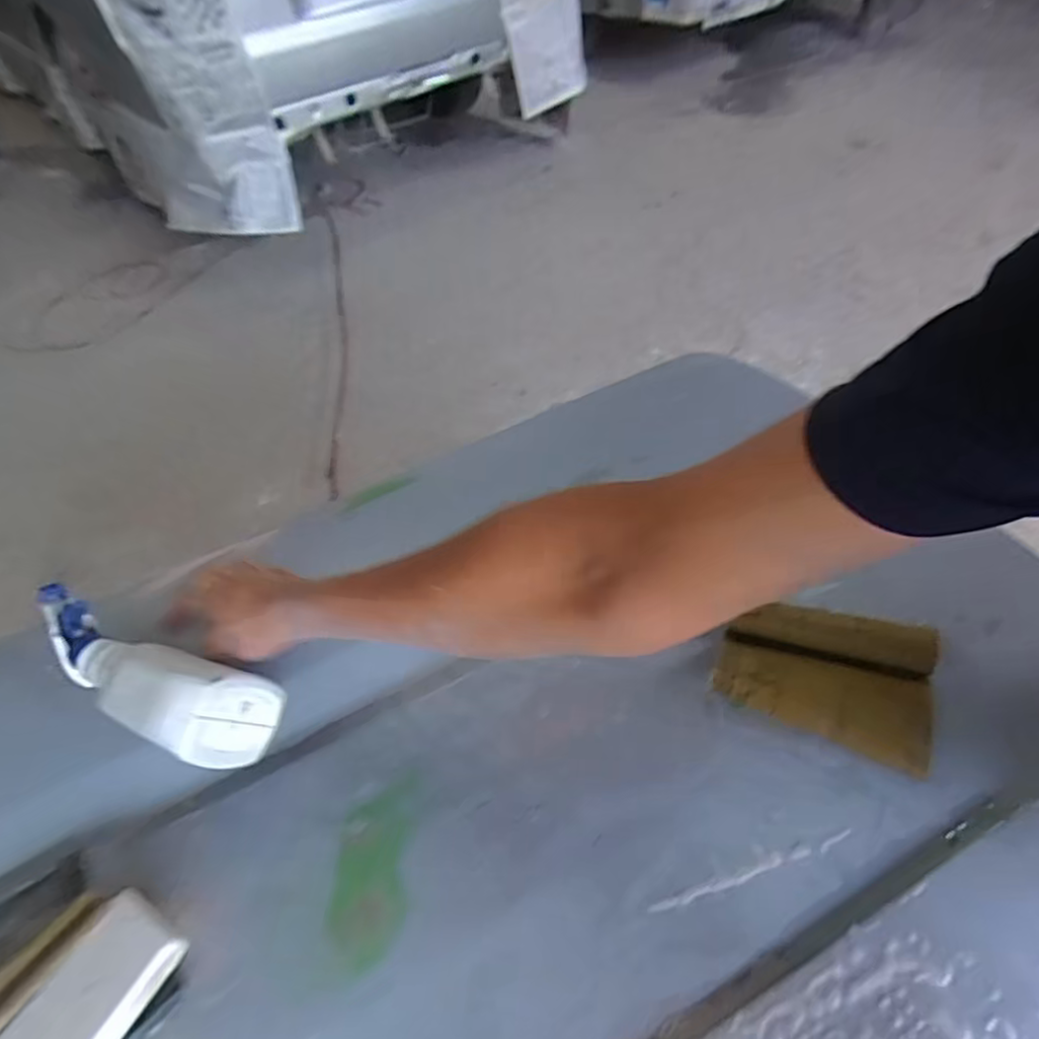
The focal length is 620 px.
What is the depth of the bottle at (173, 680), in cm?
46.2
